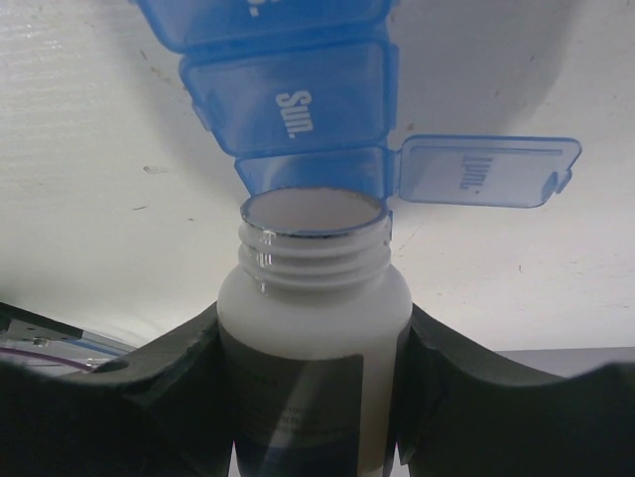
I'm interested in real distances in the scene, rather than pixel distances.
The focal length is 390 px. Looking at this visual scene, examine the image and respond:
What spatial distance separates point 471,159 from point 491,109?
0.096 ft

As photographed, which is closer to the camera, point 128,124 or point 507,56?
point 507,56

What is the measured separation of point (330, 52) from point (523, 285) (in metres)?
0.228

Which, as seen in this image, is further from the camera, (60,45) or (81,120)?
(81,120)

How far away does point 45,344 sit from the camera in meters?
0.367

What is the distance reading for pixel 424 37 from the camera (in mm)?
86

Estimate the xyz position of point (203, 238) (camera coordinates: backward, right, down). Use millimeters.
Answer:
(-181, -54, -1)

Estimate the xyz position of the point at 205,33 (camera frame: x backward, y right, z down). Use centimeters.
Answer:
(-6.2, -1.8, -3.3)

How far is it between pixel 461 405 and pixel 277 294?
0.139ft

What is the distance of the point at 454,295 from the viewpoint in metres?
0.263

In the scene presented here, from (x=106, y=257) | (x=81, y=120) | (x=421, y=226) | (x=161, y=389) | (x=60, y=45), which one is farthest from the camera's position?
(x=106, y=257)

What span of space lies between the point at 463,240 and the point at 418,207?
43mm

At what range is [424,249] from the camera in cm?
19.3

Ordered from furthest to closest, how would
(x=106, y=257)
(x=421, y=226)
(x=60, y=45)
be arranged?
(x=106, y=257) → (x=421, y=226) → (x=60, y=45)

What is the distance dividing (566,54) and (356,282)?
73mm

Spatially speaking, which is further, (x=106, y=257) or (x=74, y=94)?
(x=106, y=257)

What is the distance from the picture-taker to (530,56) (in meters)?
0.091

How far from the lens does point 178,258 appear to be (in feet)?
0.668

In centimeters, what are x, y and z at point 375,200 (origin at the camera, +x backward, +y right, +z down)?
(-9.6, 1.4, -1.0)

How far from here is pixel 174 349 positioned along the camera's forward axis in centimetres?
8.3

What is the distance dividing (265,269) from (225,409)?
0.047 m

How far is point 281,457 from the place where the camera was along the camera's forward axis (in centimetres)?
9.5

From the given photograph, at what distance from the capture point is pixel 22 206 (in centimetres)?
15.4
